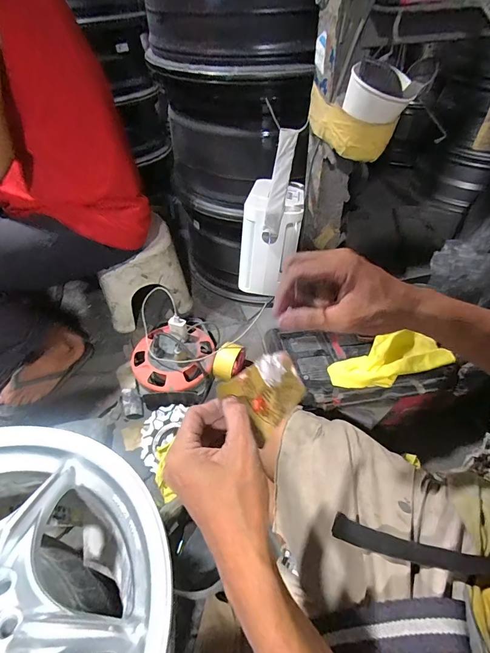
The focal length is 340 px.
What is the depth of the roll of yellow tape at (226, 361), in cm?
86.1
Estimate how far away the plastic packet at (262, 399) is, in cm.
36.5
